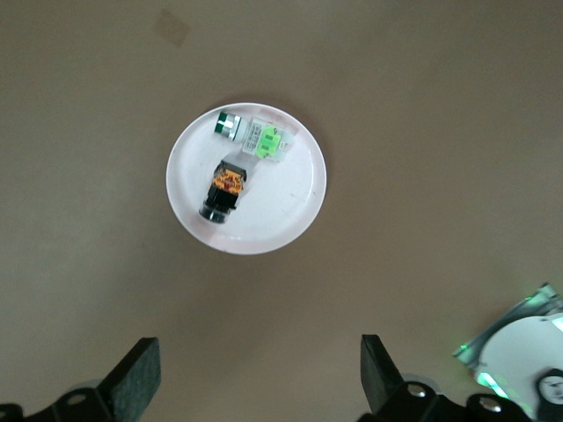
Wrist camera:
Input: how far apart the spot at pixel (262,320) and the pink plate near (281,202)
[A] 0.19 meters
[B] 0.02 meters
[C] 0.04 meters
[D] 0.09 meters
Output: [A]
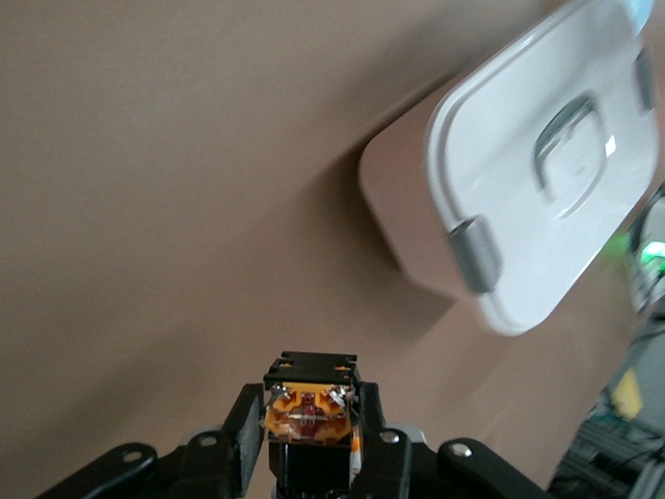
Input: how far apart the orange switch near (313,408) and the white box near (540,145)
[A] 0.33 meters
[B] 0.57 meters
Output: [A]
